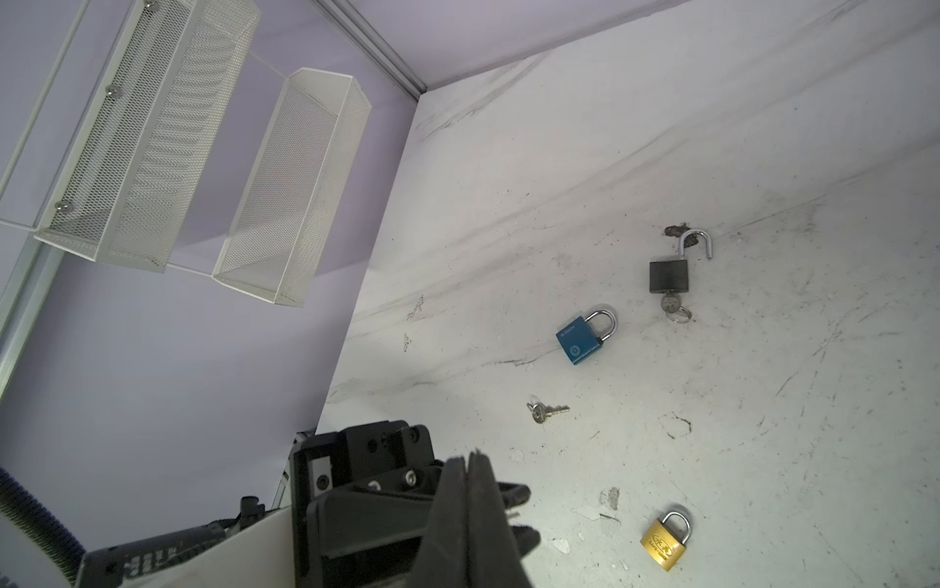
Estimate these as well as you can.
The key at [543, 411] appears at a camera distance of 368 millimetres.
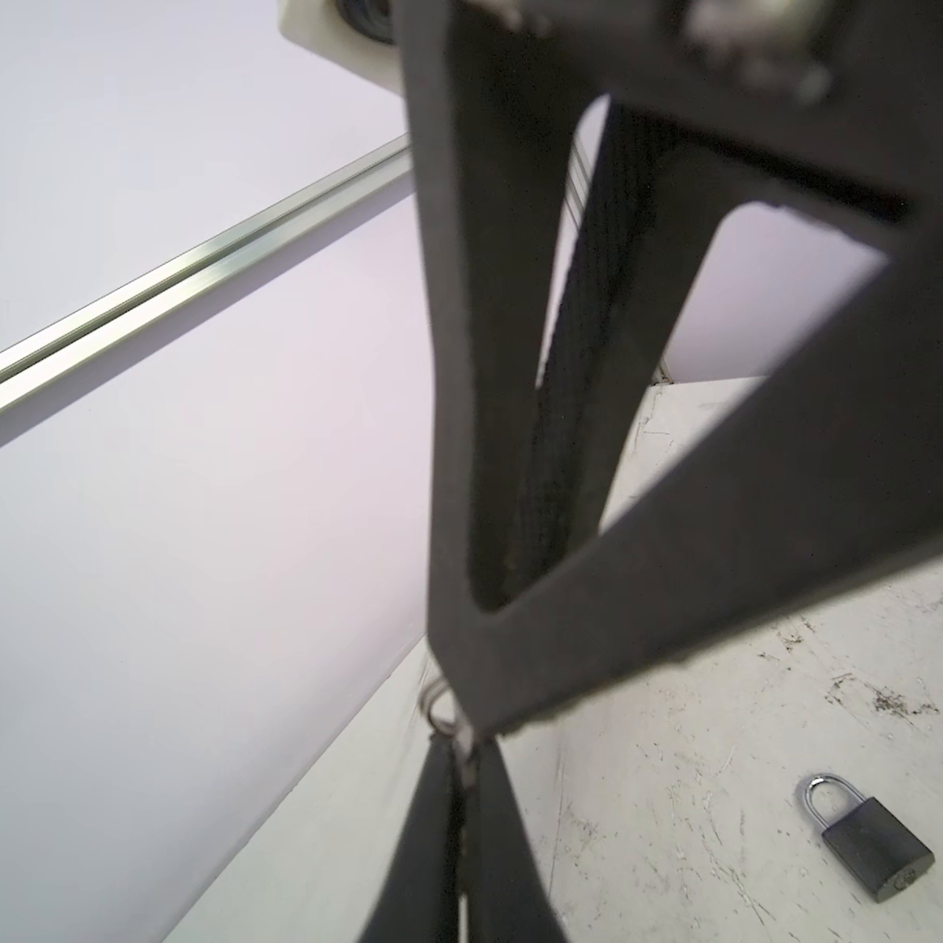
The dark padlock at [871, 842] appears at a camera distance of 245 millimetres.
